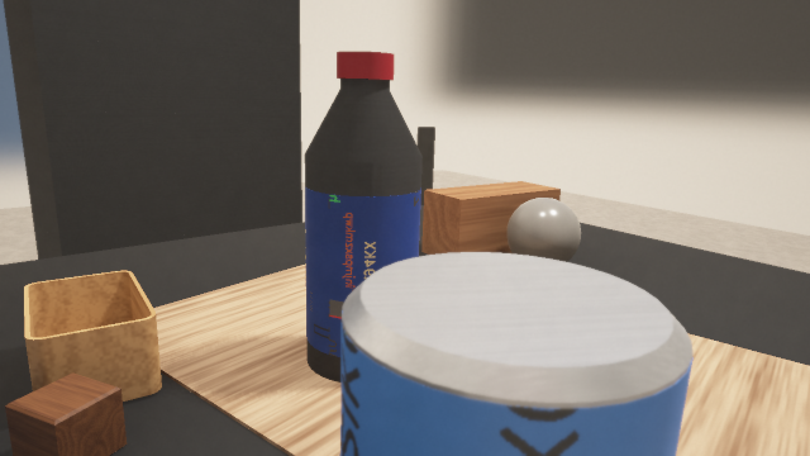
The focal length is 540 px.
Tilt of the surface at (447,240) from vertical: 0 deg
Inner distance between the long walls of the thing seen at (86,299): 5cm
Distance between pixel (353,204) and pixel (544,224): 25cm
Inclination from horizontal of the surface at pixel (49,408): 0 deg
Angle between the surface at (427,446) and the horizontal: 90 deg
